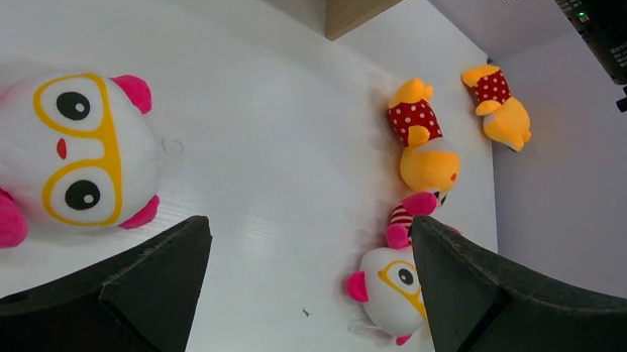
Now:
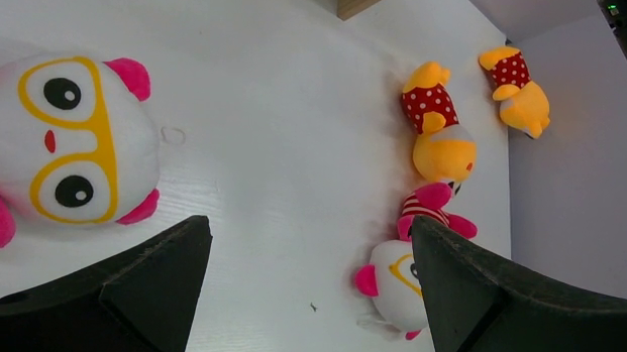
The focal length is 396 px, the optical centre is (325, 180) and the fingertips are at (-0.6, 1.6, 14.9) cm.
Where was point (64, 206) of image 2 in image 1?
[72, 208]
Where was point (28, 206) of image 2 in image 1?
[40, 208]
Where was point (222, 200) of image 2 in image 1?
[217, 209]
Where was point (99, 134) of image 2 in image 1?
[106, 142]
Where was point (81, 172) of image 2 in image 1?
[89, 177]
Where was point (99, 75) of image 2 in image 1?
[106, 89]
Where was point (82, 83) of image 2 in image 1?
[91, 96]
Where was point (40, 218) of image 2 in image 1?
[50, 220]
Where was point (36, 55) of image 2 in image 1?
[49, 72]
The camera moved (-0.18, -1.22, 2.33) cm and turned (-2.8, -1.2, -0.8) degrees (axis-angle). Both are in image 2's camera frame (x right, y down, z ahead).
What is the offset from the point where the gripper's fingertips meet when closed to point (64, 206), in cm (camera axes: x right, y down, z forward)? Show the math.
Match in image 1: (72, 208)
Lens distortion: small
Without the rotation = (72, 208) rotated by (2.8, 1.2, 0.8) degrees = (84, 185)
Parallax in y = 185 − 206 = -21 px
Pixels from centre = 185 − 180 = 5 px
Depth = (focal length × move down − pixels from centre × move ahead) / parallax = (396 × (-1.22) − 5 × 2.33) / (-21) = (-483.12 − 11.65) / (-21) = -494.77 / (-21) = 23.6 cm
Right of the camera ≈ -15.8 cm
Down from the camera ≈ 1.6 cm
Offset = (right, down, depth) − fingertips = (-15.8, 1.6, 23.6) − (-0.6, 1.6, 14.9) = (-15.2, 0.0, 8.7) cm
Would the fingertips close on that exact spot? no
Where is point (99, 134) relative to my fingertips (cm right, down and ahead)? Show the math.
Match in image 1: (106, 142)
Lens distortion: small
Without the rotation = (106, 142) rotated by (2.8, 1.2, 0.8) degrees = (116, 120)
Parallax in x = 116 − 99 = 17 px
Pixels from centre = 116 − 325 = -209 px
Depth = (focal length × move right − pixels from centre × move ahead) / parallax = (396 × (-0.18) − (-209) × 2.33) / 17 = (-71.28 − (-486.97)) / 17 = 415.69 / 17 = 24.5 cm
Right of the camera ≈ -14.2 cm
Down from the camera ≈ -2.8 cm
Offset = (right, down, depth) − fingertips = (-14.2, -2.8, 24.5) − (-0.6, 1.6, 14.9) = (-13.6, -4.4, 9.6) cm
Would the fingertips close on that exact spot? no
